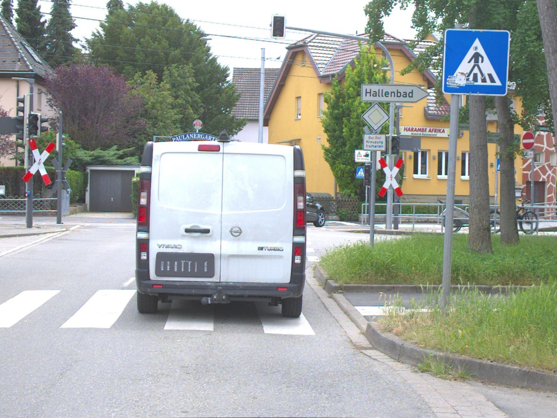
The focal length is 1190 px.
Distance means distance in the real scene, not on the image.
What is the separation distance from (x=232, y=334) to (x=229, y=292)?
0.52m

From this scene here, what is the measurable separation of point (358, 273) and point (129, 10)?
63.8m

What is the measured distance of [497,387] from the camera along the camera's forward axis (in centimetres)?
912

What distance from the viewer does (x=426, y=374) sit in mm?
9690

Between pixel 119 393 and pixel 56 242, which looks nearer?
pixel 119 393

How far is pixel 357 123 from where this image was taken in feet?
207

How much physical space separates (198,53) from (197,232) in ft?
213

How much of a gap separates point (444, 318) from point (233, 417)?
4194 mm

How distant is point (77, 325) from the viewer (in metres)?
12.2

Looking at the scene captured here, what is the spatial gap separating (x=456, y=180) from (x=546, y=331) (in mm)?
58770

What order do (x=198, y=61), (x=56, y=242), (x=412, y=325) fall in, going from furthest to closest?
(x=198, y=61), (x=56, y=242), (x=412, y=325)

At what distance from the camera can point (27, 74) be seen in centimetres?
6584

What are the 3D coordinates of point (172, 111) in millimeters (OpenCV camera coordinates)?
(-6220, -5676, 69772)

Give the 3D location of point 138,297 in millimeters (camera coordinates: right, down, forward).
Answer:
(-1750, 1107, 14926)

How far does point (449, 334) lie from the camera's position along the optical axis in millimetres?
10352

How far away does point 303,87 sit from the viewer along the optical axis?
70555 millimetres

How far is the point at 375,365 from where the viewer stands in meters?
10.1

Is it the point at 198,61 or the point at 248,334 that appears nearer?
the point at 248,334

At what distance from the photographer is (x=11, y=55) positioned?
6714cm

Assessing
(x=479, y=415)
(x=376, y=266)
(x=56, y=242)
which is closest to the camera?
(x=479, y=415)

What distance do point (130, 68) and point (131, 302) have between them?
208ft

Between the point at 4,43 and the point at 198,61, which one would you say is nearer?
the point at 4,43

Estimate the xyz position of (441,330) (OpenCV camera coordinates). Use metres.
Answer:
(1.47, 1.08, 10.76)
